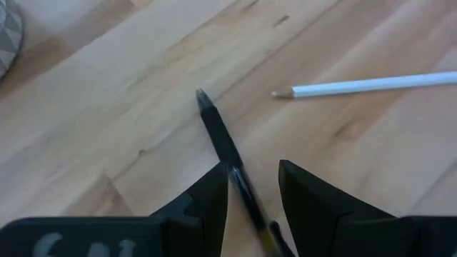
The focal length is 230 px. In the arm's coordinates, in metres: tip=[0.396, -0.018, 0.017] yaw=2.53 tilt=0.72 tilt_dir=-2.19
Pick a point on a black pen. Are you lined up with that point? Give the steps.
Black pen: pixel (222, 139)
Spot straight below the gripper: (249, 178)
Offset right in the picture ≈ -0.015 m
Offset up in the picture ≈ 0.021 m
Picture right, in the arm's axes = (cos(yaw), sin(yaw)) = (cos(2.53), sin(2.53)) = (-0.819, 0.574)
Picture up, in the arm's axes = (-sin(yaw), cos(yaw)) = (-0.574, -0.819)
Move = offset right × picture right + offset up × picture up = -0.015 × (-0.819, 0.574) + 0.021 × (-0.574, -0.819) = (0.000, -0.026) m
Target = tip + move = (0.396, -0.018) + (0.000, -0.026) = (0.396, -0.044) m
Distance to move = √(0.000² + (-0.026)²) = 0.026 m
Lined up (within 0.02 m)? 0.026 ≥ 0.02, so no
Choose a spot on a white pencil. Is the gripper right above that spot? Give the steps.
White pencil: pixel (371, 85)
Spot straight below the gripper: (249, 178)
Offset right in the picture ≈ 0.078 m
Offset up in the picture ≈ 0.056 m
Picture right, in the arm's axes = (cos(yaw), sin(yaw)) = (cos(2.53), sin(2.53)) = (-0.819, 0.574)
Picture up, in the arm's axes = (-sin(yaw), cos(yaw)) = (-0.574, -0.819)
Move = offset right × picture right + offset up × picture up = 0.078 × (-0.819, 0.574) + 0.056 × (-0.574, -0.819) = (-0.096, -0.001) m
Target = tip + move = (0.396, -0.018) + (-0.096, -0.001) = (0.300, -0.019) m
Distance to move = √((-0.096)² + (-0.001)²) = 0.096 m
Lined up (within 0.02 m)? 0.096 ≥ 0.02, so no
